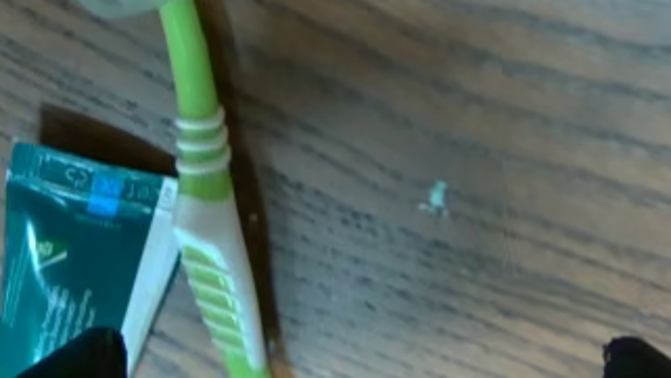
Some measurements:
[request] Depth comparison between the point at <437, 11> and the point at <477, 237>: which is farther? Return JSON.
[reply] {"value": "point at <477, 237>"}
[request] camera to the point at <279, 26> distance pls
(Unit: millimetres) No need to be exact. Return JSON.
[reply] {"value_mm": 115}
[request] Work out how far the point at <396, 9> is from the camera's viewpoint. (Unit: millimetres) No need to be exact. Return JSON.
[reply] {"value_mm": 112}
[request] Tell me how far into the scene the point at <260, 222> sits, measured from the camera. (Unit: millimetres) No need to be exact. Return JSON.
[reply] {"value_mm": 135}
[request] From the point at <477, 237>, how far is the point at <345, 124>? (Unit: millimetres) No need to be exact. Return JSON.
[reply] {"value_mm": 35}
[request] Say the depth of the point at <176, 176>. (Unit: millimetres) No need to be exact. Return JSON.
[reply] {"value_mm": 130}
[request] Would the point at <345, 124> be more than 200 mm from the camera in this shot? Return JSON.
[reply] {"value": false}
